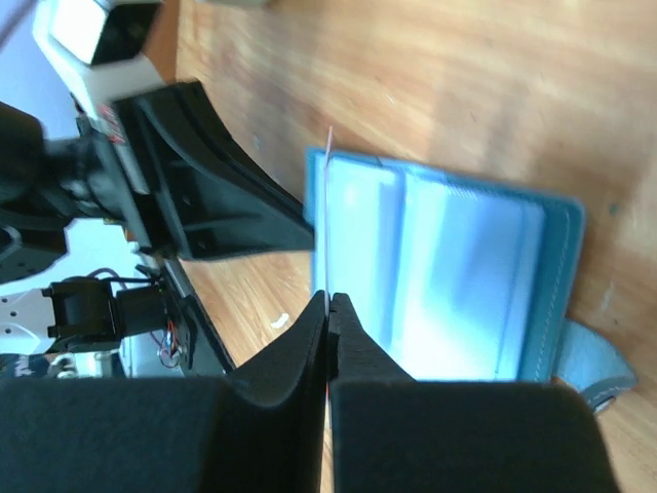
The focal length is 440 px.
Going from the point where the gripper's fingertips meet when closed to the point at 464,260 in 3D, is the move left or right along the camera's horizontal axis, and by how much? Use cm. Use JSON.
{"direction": "right", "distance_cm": 5.3}

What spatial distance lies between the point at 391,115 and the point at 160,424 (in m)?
0.197

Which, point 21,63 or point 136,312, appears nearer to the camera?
point 136,312

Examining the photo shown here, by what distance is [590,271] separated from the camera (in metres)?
0.138

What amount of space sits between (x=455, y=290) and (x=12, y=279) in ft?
1.086

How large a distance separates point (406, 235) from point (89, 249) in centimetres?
75.4

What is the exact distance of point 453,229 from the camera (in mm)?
178

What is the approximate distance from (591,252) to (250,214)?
185mm

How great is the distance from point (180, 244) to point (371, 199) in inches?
5.04

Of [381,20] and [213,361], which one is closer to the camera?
[381,20]

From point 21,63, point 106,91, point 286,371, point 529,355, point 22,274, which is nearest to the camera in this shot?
point 286,371

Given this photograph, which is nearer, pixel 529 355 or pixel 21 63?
pixel 529 355

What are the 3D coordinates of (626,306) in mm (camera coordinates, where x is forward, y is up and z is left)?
(130, -18, -92)

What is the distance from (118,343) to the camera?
1.843 feet

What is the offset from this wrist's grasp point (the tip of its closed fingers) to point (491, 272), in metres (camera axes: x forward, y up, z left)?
(0.015, 0.009, -0.060)

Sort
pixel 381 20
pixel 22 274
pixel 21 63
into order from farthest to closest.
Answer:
pixel 21 63
pixel 22 274
pixel 381 20

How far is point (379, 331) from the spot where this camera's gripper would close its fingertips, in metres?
0.086

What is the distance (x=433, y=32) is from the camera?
181 mm

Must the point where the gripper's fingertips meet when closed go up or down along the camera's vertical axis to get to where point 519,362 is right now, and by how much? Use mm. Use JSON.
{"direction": "down", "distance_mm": 23}

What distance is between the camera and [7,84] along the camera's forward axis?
0.646 metres

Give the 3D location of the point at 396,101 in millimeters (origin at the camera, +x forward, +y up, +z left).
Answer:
(204, 68, -32)

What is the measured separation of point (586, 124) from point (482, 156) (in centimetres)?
4.1

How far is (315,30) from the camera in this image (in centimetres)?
25.3

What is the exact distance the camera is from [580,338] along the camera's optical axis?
0.143 metres

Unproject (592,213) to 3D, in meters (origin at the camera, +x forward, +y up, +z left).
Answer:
(0.136, 0.011, -0.084)

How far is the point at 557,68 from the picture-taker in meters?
0.139

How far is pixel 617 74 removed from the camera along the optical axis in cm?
12.4
